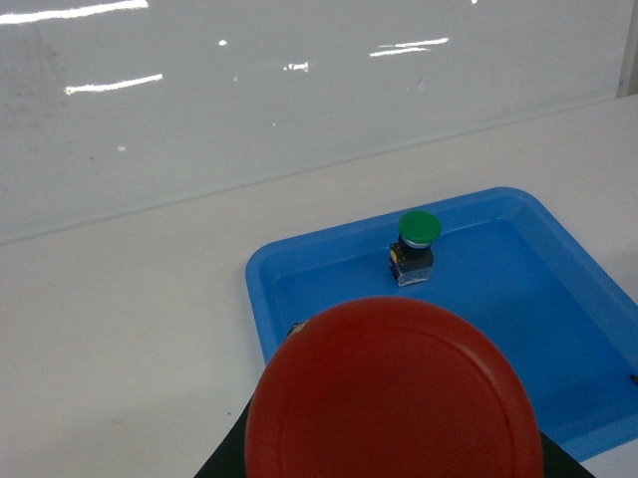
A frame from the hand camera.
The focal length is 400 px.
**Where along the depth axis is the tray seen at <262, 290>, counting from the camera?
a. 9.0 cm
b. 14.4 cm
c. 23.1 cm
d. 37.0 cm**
d

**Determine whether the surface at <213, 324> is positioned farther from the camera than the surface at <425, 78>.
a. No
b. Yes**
a

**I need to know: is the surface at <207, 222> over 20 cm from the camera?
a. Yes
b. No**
a

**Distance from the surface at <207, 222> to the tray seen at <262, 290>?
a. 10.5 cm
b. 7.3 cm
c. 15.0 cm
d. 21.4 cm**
c

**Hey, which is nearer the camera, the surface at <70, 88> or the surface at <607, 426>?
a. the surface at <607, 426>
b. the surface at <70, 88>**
a

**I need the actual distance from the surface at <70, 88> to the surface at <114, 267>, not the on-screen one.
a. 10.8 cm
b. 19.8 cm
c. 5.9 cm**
b

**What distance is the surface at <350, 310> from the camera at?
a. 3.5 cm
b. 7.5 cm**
b

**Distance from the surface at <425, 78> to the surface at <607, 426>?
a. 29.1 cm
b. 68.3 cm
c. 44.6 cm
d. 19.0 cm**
c

